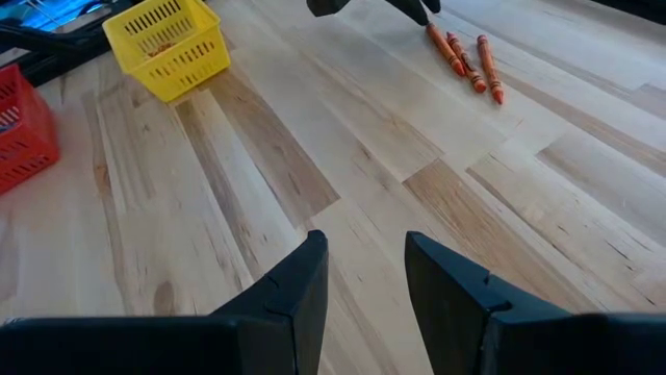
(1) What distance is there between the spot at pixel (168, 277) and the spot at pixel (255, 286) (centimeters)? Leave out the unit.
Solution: 23.2
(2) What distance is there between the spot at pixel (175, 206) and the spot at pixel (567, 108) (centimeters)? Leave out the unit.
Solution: 34.1
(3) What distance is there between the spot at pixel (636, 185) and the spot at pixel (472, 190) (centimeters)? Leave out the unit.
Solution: 10.3
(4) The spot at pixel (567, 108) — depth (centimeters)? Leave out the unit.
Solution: 26.8
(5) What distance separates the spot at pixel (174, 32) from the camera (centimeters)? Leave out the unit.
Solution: 46.0
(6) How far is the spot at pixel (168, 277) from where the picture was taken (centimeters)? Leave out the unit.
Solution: 26.2
